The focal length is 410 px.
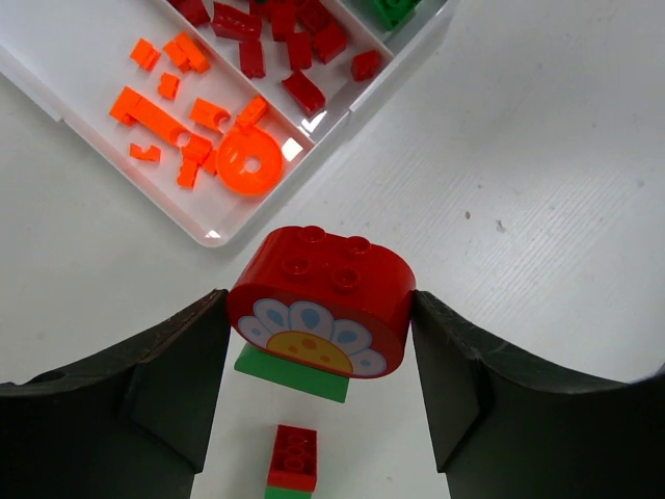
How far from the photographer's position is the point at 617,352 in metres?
0.331

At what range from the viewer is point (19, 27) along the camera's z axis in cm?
28.7

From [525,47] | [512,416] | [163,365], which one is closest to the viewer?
[512,416]

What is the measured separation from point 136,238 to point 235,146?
104 mm

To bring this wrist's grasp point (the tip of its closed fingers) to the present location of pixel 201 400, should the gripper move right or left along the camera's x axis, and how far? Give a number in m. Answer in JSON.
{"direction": "left", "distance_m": 0.032}

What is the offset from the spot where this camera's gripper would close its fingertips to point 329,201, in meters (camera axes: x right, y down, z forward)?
(0.002, -0.058, 0.162)

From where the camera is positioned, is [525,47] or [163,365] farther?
[525,47]

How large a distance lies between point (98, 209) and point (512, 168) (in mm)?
319

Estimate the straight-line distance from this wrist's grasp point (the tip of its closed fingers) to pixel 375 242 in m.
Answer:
0.172

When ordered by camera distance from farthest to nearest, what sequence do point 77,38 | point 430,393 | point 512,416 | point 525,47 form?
point 525,47
point 77,38
point 430,393
point 512,416

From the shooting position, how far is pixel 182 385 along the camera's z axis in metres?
0.101

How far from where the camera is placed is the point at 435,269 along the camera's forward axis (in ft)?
1.046

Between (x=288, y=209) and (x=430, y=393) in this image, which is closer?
(x=430, y=393)

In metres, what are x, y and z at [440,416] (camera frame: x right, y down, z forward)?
(0.028, 0.043, 0.107)

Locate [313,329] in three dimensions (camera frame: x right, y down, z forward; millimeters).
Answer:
(-7, 24, 132)

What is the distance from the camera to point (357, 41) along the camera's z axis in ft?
0.953

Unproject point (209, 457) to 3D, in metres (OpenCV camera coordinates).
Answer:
(-0.099, 0.159, 0.317)

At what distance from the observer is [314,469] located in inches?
10.67

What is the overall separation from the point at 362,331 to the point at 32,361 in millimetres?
304

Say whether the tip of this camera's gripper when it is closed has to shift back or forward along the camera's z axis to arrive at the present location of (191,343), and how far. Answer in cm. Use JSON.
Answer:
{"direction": "back", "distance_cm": 4.2}

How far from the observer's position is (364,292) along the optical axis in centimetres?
12.5

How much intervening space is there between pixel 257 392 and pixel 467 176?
0.235 m

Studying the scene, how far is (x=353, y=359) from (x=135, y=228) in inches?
9.32

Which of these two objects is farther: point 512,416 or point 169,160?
point 169,160

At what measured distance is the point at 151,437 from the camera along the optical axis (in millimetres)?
84

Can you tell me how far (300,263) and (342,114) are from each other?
0.203m

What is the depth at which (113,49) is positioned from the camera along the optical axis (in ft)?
0.956
